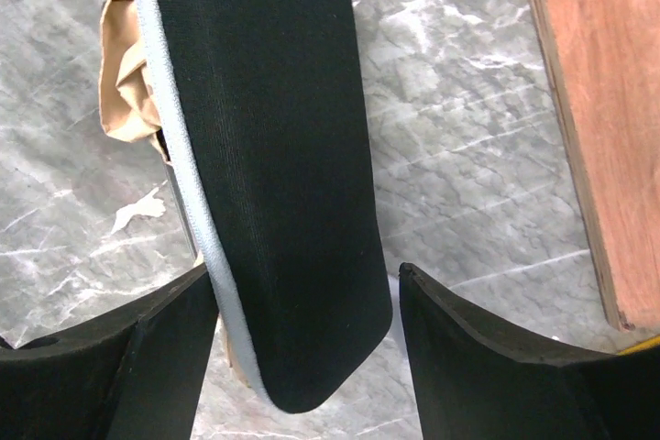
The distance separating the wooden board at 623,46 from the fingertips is 17.1 centimeters.
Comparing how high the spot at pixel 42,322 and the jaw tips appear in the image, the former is lower.
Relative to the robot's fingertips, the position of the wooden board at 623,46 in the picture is higher.
